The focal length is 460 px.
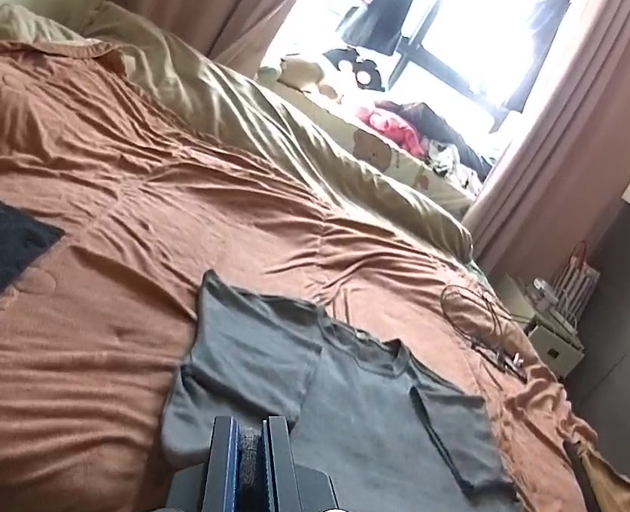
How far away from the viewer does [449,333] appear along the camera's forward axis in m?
1.05

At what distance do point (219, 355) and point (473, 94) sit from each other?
235.5 centimetres

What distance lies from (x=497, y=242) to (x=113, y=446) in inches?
80.16

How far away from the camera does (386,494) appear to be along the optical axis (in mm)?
473

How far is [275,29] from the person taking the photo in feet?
5.46

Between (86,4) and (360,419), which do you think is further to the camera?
(86,4)

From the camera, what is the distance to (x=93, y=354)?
42.4cm

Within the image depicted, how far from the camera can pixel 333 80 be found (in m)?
1.92

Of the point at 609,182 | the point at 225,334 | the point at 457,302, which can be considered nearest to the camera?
the point at 225,334

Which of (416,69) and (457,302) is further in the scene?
(416,69)

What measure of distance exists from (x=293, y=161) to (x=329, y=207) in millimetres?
190

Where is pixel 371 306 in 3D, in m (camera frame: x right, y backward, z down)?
(0.116, -0.940, 0.100)

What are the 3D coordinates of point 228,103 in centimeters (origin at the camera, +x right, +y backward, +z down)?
(-24.1, -129.3, -45.1)

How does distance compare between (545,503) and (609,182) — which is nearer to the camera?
(545,503)

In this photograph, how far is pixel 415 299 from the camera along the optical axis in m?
1.11

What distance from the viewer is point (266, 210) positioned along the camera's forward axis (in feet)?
3.40

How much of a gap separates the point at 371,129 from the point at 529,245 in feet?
3.09

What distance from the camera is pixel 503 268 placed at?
2150mm

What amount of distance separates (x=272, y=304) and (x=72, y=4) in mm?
1352

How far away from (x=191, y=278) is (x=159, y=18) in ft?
4.81

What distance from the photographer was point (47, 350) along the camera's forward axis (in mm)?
392

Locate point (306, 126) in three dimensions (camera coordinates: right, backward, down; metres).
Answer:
(-0.019, -1.527, -0.439)

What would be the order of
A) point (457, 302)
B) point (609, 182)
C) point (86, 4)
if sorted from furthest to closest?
point (609, 182) > point (86, 4) > point (457, 302)
